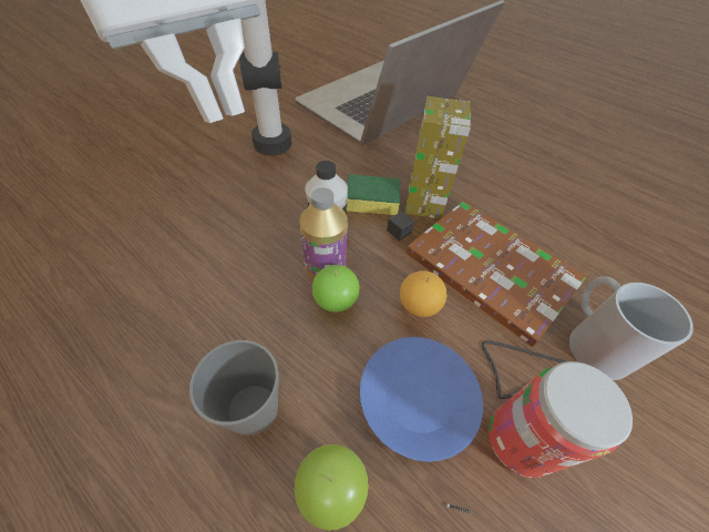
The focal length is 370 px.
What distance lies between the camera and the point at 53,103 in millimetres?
872

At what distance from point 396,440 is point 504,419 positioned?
127mm

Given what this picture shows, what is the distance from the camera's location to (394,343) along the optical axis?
508 millimetres

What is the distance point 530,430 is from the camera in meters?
0.361

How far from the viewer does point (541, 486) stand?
1.401 feet

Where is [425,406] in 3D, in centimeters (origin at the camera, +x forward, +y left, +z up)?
(47.3, -9.2, -18.1)

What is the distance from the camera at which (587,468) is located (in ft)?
1.445

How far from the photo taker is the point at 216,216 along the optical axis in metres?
0.669

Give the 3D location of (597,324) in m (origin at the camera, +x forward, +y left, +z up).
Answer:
(0.481, -0.319, -0.076)

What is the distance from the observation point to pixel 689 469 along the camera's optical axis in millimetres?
444

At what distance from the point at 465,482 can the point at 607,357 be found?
24.6cm

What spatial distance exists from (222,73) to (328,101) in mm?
741

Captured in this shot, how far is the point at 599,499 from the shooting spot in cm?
42.1

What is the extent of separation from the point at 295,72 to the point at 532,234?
76.4 cm

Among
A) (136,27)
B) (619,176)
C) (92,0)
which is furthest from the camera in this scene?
(619,176)

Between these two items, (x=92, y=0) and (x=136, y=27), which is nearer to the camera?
(x=92, y=0)

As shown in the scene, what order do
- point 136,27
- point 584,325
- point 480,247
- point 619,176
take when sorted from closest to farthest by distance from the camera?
point 136,27 → point 584,325 → point 480,247 → point 619,176

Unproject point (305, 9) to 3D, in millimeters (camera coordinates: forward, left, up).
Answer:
(1301, 175, 910)

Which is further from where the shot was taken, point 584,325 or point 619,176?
point 619,176

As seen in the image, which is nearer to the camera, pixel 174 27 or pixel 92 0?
pixel 92 0

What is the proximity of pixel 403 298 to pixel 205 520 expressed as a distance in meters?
0.352

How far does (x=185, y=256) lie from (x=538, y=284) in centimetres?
57.6

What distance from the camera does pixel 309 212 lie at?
19.90 inches
